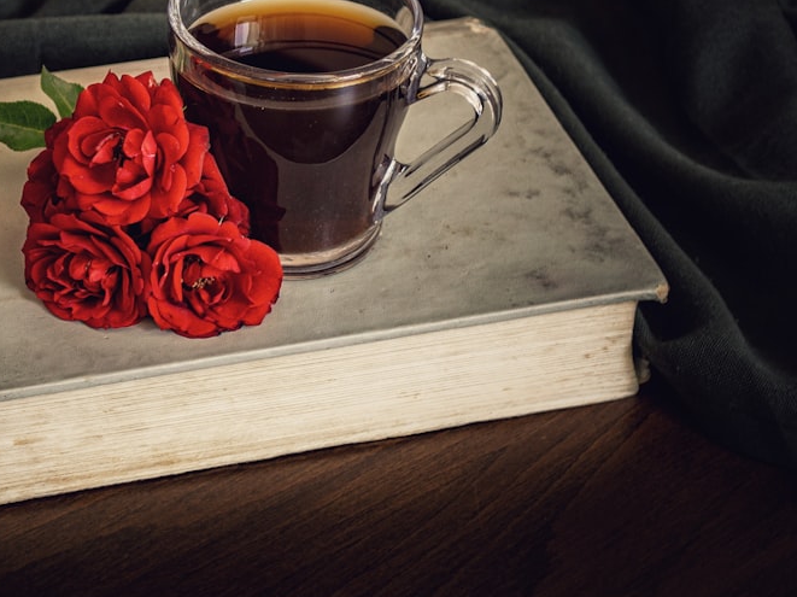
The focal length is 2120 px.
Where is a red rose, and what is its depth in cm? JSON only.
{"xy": [129, 150], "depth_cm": 65.6}
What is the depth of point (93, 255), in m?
0.67
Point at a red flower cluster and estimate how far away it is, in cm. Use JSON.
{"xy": [140, 220], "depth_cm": 66.4}
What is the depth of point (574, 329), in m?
0.71
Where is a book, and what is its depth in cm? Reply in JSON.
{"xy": [156, 393], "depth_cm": 67.8}
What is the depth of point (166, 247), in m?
0.66
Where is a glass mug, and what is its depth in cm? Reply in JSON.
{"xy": [316, 94], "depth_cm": 66.4}
